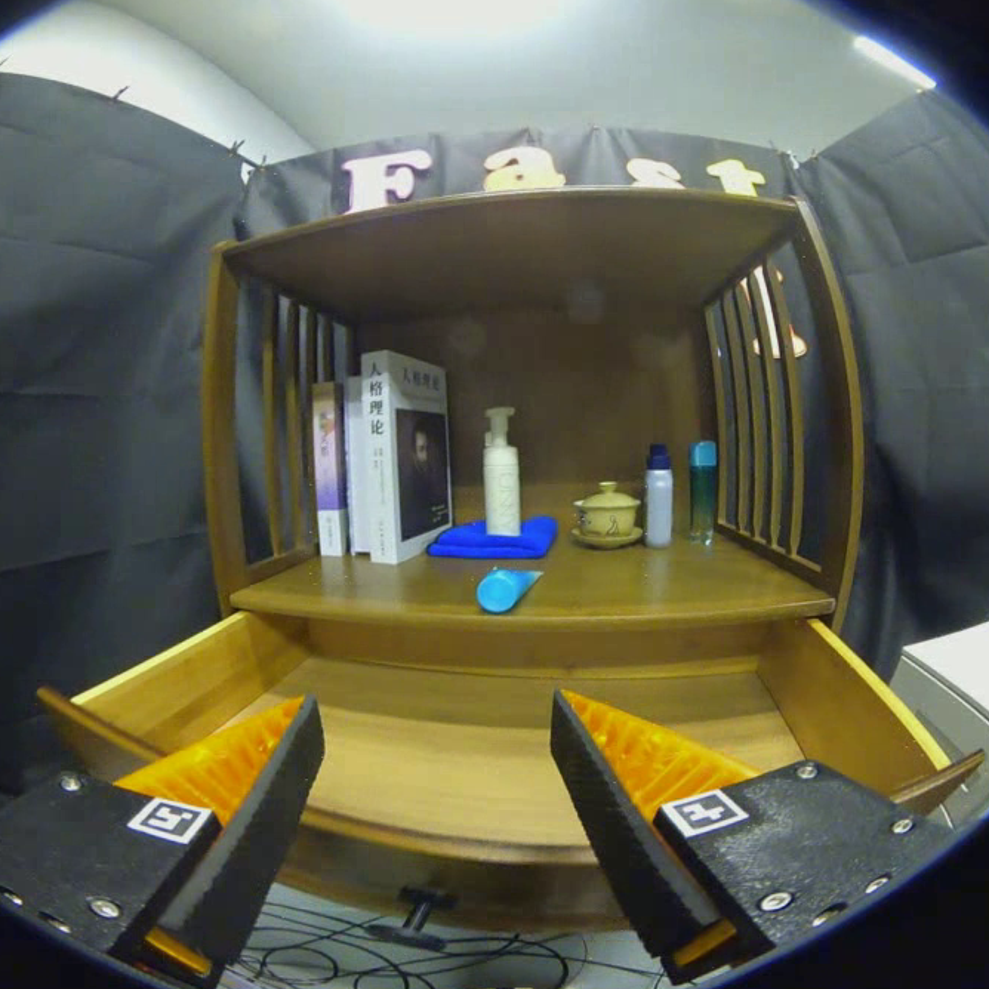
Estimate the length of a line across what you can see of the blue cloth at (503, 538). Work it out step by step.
Physical size ≈ 14.4 cm
Endpoints: (432, 542), (553, 536)
Size in the image = √((553 − 432)² + (542 − 536)²) = 121 px
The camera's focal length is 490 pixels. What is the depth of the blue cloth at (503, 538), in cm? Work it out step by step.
Depth = focal length × physical size / size in the image = 490 × 14.4 / 121 = 58.3 cm
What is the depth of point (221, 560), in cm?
40.8
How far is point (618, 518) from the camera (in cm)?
53.3
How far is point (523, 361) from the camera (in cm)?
66.8
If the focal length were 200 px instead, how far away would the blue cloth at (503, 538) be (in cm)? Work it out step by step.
Depth = focal length × physical size / size in the image = 200 × 14.4 / 121 = 23.8 cm
